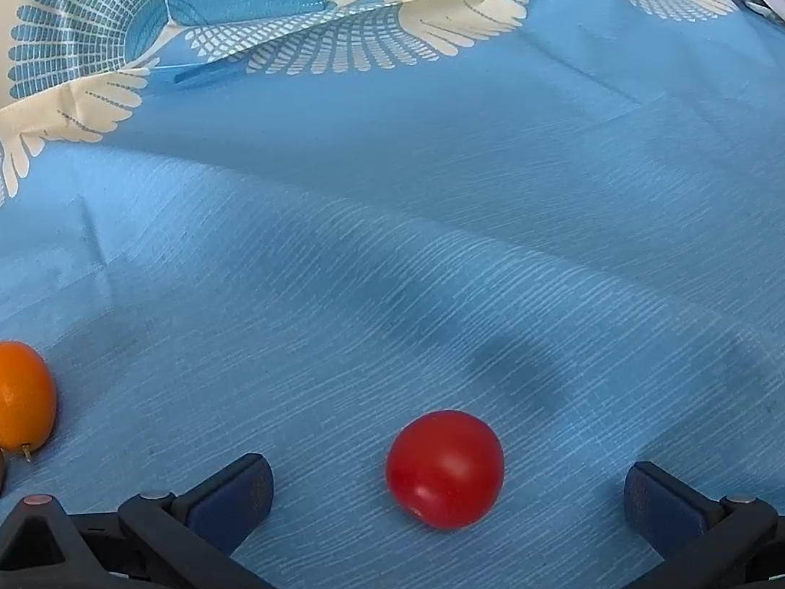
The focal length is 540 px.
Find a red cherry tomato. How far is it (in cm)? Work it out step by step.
Position in the image: (444, 469)
Opposite edges: (413, 518), (479, 419)
Size in pixels = sqrt((479 - 413)^2 + (518 - 419)^2) = 119 px
Real size: about 3.0 cm
Depth = focal length * real size / size in pixels = 540 * 3.0 / 119 = 13.6 cm
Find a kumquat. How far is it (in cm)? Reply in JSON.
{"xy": [13, 395], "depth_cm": 13.7}
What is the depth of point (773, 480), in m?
0.128
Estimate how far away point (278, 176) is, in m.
0.234
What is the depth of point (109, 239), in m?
0.204
